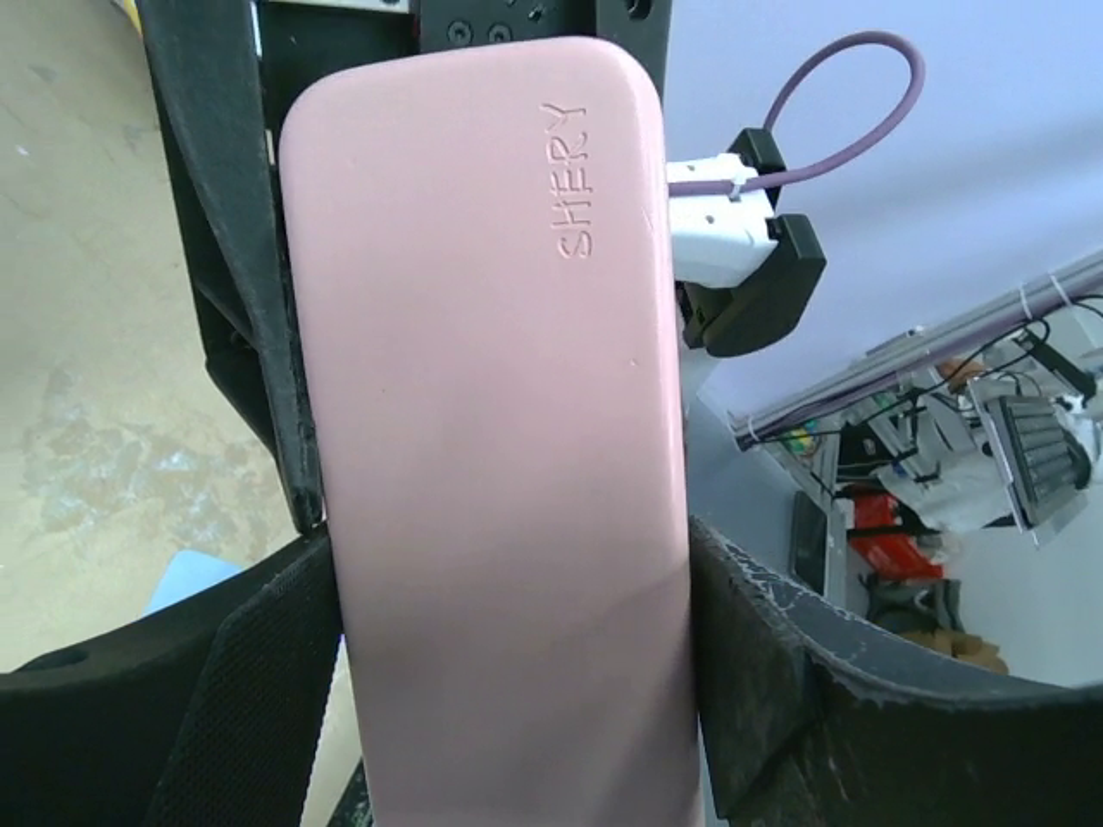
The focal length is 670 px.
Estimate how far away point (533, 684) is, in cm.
11.7
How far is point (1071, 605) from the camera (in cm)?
242.6
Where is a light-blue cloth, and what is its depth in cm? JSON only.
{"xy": [193, 572], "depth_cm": 46.9}
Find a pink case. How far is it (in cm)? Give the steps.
Location: (476, 190)
Edge pixels: (321, 452), (679, 428)
Size in pixels = √((679 - 321)² + (452 - 428)²) = 359 px
Real size ≈ 6.0 cm
Depth = focal length · real size / size in pixels = 670 · 6.0 / 359 = 11.2 cm
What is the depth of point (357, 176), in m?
0.109
